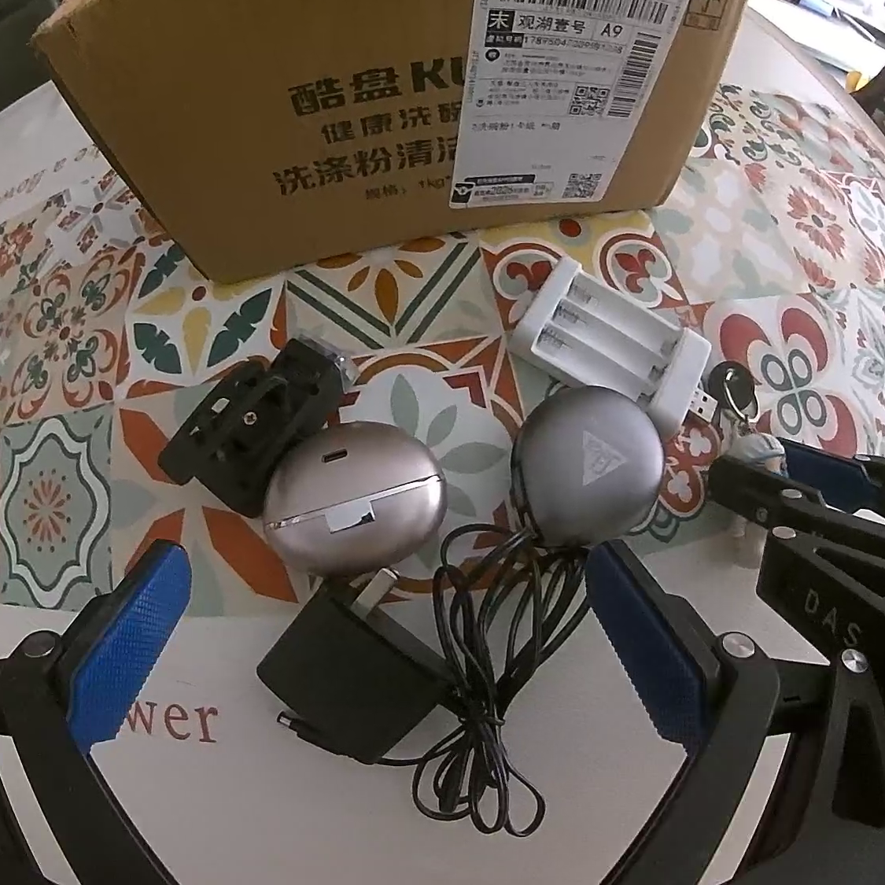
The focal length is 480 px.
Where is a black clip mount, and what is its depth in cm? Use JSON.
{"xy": [256, 433], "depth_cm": 16.6}
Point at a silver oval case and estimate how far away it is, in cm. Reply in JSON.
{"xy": [355, 498], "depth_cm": 15.0}
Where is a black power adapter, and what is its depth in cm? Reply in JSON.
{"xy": [351, 675], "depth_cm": 13.3}
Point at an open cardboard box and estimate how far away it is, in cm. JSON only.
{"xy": [394, 99], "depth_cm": 13.4}
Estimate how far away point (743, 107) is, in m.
0.234
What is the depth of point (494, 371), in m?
0.190
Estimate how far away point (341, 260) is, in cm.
21.7
